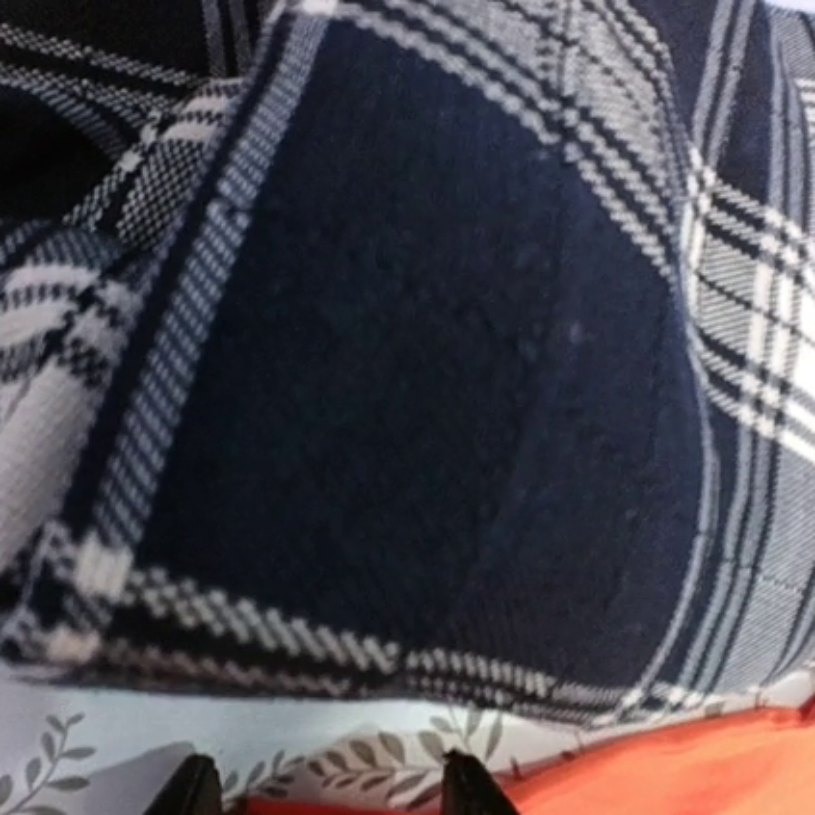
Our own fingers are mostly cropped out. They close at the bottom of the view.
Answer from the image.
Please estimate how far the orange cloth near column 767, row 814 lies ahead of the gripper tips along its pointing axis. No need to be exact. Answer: 35 mm.
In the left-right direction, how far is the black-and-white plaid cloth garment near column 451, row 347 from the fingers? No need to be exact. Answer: 8 mm right.
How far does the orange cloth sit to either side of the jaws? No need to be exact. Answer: 150 mm right.
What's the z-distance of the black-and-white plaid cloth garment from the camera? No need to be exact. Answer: 44 mm.
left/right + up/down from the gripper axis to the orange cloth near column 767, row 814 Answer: 150 mm right; 97 mm down.
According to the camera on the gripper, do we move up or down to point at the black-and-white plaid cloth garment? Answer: Up.
